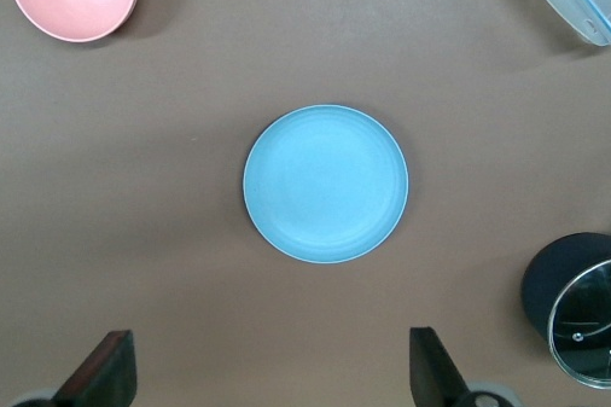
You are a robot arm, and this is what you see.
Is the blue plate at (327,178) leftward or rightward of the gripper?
right
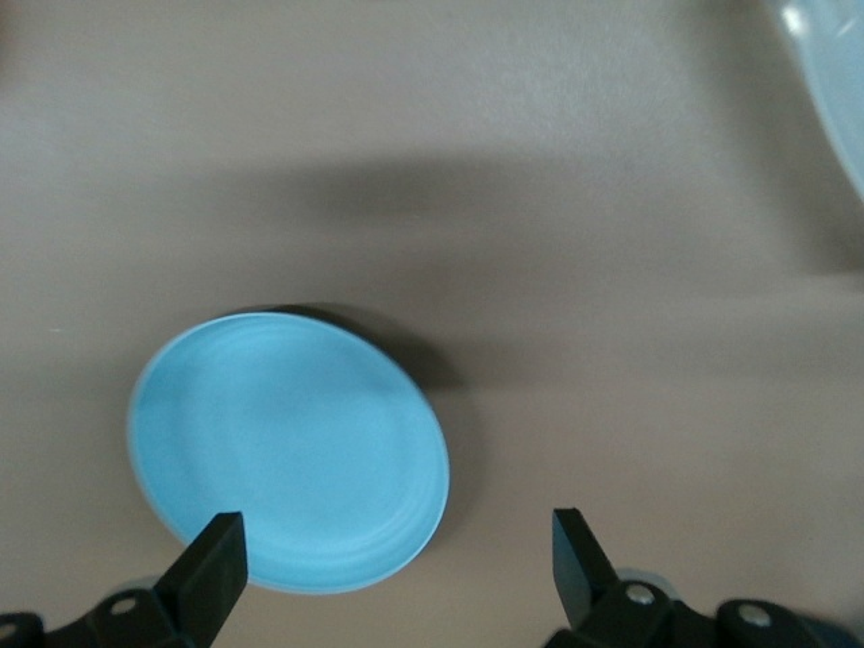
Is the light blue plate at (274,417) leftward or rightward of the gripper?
left
